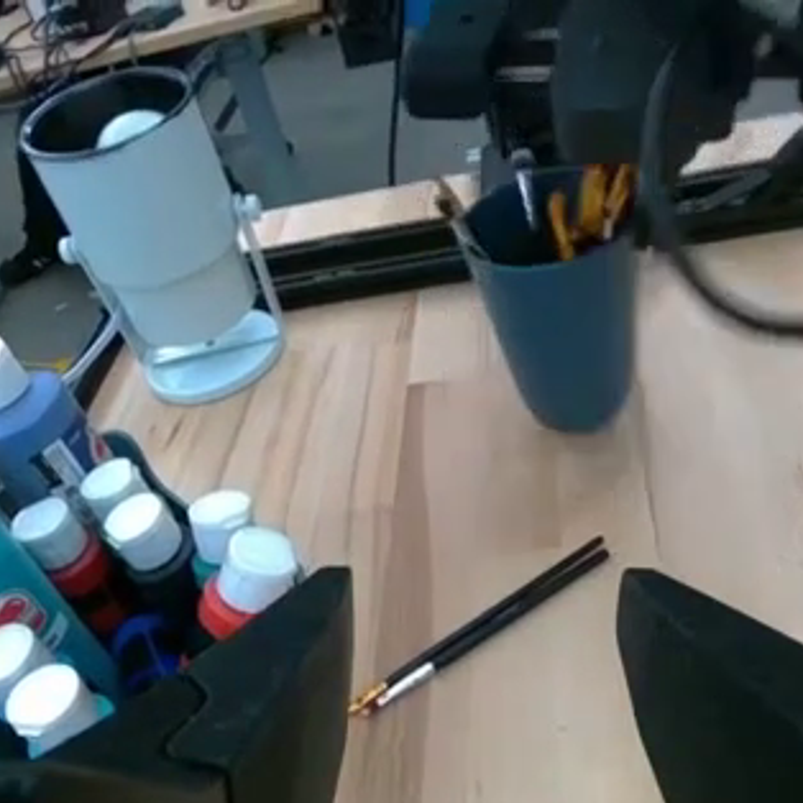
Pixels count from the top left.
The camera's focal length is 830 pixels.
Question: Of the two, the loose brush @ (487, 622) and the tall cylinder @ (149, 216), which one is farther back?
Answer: the tall cylinder

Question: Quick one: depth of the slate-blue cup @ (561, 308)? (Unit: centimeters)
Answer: 39.0 centimeters

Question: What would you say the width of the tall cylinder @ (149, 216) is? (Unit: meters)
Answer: 0.107 meters

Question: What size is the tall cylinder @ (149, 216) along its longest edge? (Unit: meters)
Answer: 0.218 meters

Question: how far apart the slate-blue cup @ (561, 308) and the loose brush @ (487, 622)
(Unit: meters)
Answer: 0.154 meters

